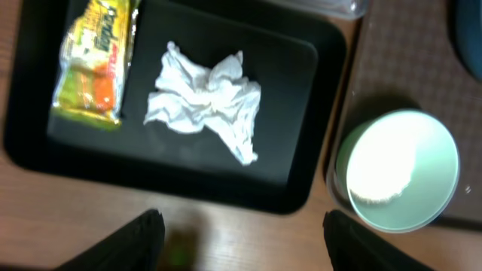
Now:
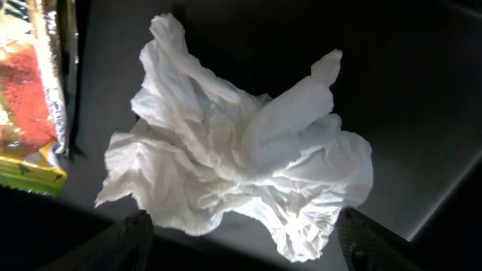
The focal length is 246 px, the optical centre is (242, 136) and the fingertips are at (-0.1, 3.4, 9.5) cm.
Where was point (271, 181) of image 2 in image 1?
[224, 109]
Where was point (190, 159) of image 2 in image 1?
[186, 102]
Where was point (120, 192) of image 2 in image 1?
[156, 114]
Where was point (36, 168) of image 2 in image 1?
[105, 119]
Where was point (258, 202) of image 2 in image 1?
[219, 119]
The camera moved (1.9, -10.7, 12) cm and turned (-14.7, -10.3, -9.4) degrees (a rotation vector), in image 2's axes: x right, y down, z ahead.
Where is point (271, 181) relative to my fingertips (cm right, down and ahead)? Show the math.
Match in image 1: (224, 109)
Lens distortion: small
Corrected for the turn = (224, 109) rotated by (14.7, 10.3, 9.4) degrees = (279, 43)
Shift in y = 43 - 181 = -138 px
Pixels from centre = 43 - 136 = -93 px
Depth = (focal length × move down - pixels from centre × move ahead) / shift = (246 × (-10.7) - (-93) × 12) / (-138) = (-2632.2 - (-1116)) / (-138) = -1516.2 / (-138) = 11.0 cm
Right of the camera = (x - centre x) × depth / focal length = (271 - 242) × 11.0 / 246 = 1.3 cm
Down from the camera = (y - centre y) × depth / focal length = (181 - 136) × 11.0 / 246 = 2.0 cm
Offset = (right, down, depth) - fingertips = (1.3, 2.0, 11.0) - (-0.1, 3.4, 9.5) = (1.4, -1.4, 1.5) cm
Would the fingertips close on that exact spot? no
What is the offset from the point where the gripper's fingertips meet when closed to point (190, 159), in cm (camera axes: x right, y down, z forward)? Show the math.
Match in image 1: (186, 102)
Lens distortion: small
Corrected for the turn = (186, 102) rotated by (14.7, 10.3, 9.4) degrees = (241, 30)
Shift in y = 30 - 159 = -129 px
Pixels from centre = 30 - 136 = -106 px
Depth = (focal length × move down - pixels from centre × move ahead) / shift = (246 × (-10.7) - (-106) × 12) / (-129) = (-2632.2 - (-1272)) / (-129) = -1360.2 / (-129) = 10.5 cm
Right of the camera = (x - centre x) × depth / focal length = (190 - 242) × 10.5 / 246 = -2.2 cm
Down from the camera = (y - centre y) × depth / focal length = (159 - 136) × 10.5 / 246 = 1.0 cm
Offset = (right, down, depth) - fingertips = (-2.2, 1.0, 10.5) - (-0.1, 3.4, 9.5) = (-2.1, -2.4, 1.0) cm
Would the fingertips close on that exact spot? no
